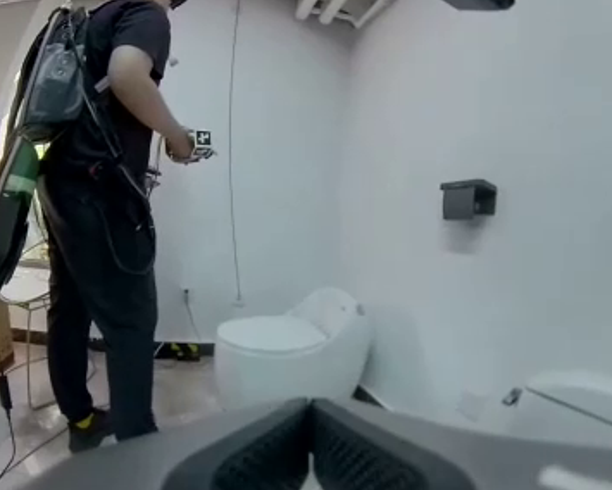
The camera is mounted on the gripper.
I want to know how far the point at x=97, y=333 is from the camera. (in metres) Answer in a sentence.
Along the camera's viewing axis, the point at x=97, y=333 is 1.28 m out.

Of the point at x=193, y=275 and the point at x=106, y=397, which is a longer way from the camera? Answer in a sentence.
Comparing the point at x=106, y=397 and the point at x=193, y=275, the more distant object is the point at x=193, y=275.

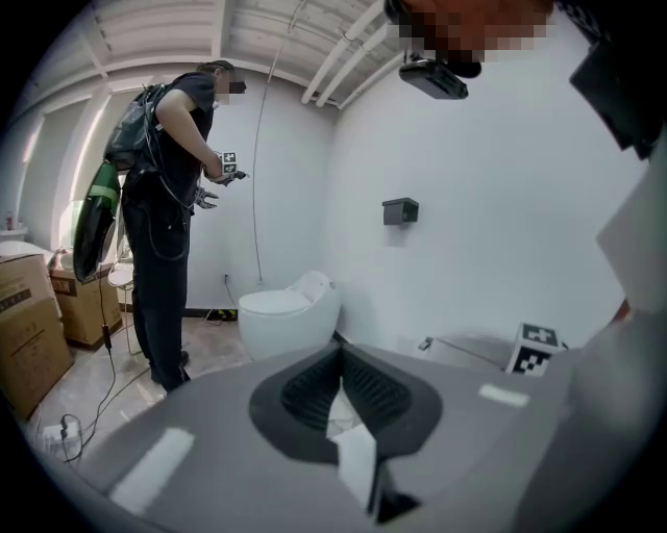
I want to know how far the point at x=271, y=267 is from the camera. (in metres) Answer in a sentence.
Along the camera's viewing axis, the point at x=271, y=267 is 1.55 m out.

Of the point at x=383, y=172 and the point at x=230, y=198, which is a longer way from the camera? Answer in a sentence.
Comparing the point at x=230, y=198 and the point at x=383, y=172, the more distant object is the point at x=230, y=198.

